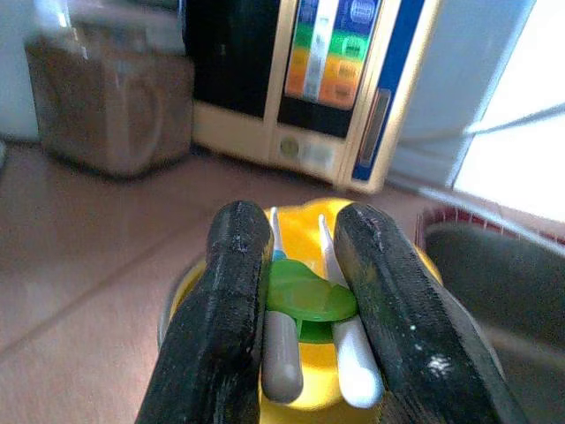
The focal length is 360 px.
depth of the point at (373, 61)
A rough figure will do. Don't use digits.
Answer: thirty-one centimetres
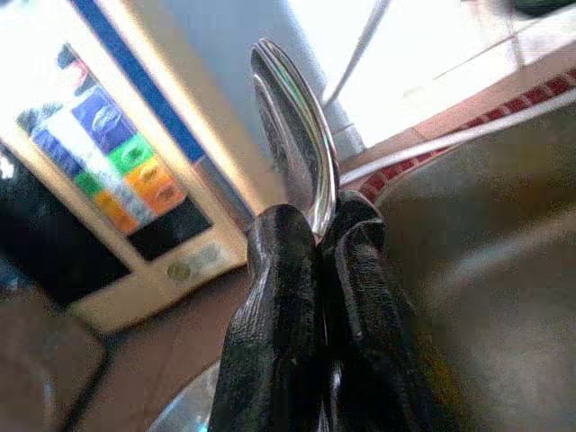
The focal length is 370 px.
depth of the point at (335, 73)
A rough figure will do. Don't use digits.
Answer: forty centimetres
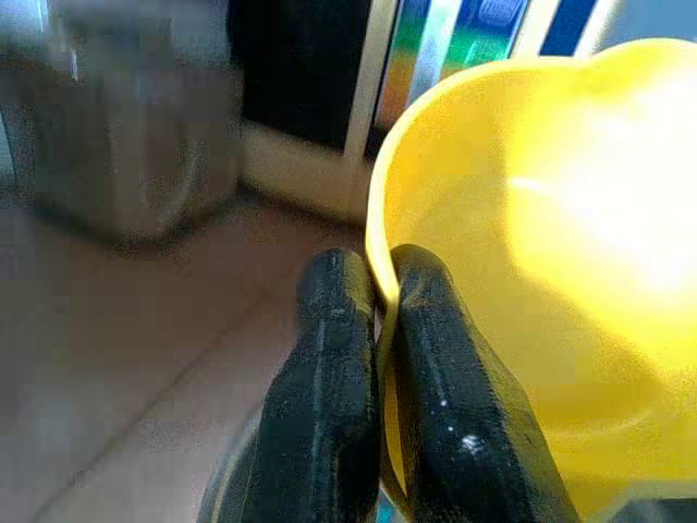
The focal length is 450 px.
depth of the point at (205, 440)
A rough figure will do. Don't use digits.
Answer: eighteen centimetres
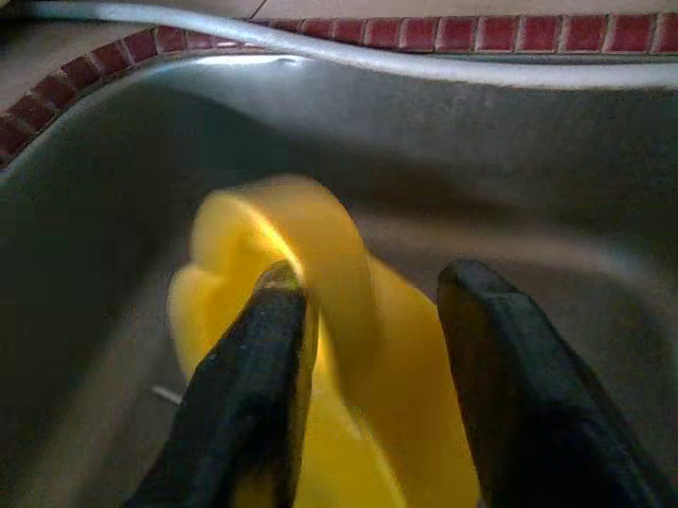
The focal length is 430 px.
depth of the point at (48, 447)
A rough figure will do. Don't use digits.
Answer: twenty-five centimetres
